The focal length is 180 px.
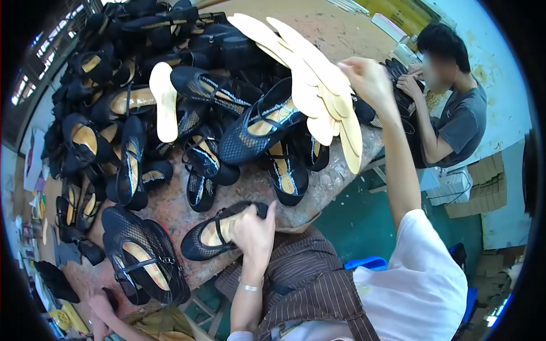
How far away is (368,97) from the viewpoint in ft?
0.720

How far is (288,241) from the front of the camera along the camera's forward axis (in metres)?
0.463

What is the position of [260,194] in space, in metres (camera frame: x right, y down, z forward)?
(-0.022, 0.052, 0.431)

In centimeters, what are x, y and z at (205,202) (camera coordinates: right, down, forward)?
(-15.1, 6.9, 39.0)

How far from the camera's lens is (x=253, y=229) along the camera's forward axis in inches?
12.04

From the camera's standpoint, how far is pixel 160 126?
1.139 feet

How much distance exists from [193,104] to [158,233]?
34.0cm

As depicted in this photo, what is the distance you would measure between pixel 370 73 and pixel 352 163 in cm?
16.3

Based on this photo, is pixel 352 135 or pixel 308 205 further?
pixel 308 205

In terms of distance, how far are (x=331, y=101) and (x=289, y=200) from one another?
0.232 meters

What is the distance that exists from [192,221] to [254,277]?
0.219m

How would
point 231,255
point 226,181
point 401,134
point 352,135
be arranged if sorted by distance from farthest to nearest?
1. point 231,255
2. point 226,181
3. point 352,135
4. point 401,134

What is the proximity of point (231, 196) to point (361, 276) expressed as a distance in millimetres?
349

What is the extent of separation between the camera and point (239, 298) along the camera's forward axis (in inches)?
11.50

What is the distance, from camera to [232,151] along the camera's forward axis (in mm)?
331

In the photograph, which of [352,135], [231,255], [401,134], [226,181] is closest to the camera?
[401,134]

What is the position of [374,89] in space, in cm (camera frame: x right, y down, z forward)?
(15.6, -12.3, 20.3)

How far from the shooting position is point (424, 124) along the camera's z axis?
455mm

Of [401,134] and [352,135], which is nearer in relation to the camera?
[401,134]

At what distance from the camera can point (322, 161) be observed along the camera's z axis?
15.13 inches

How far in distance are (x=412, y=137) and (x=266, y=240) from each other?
31.04 inches

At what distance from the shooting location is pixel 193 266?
0.384m
